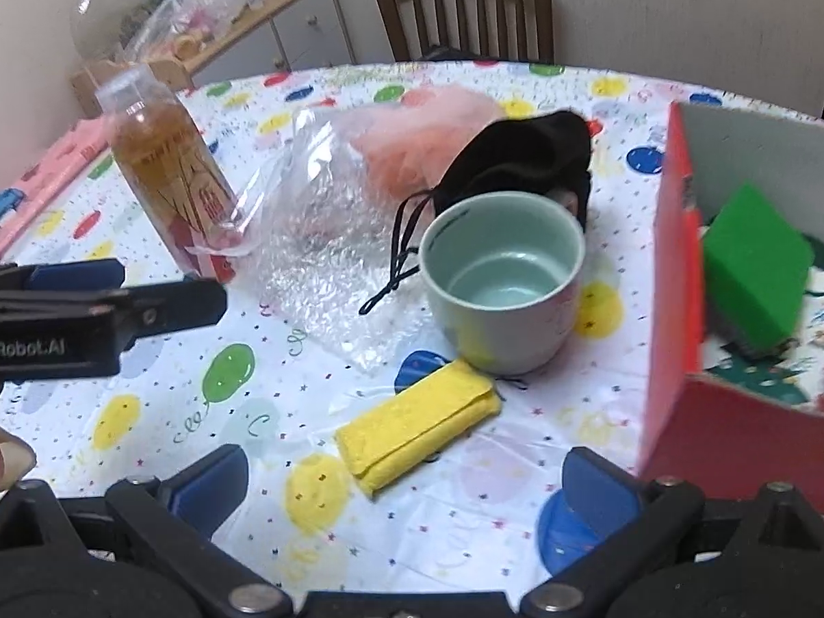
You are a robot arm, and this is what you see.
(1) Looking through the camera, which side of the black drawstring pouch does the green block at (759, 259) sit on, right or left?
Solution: right
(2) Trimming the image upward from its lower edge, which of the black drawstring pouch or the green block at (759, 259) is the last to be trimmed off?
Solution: the black drawstring pouch
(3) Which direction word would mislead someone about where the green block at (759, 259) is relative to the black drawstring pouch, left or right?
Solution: left
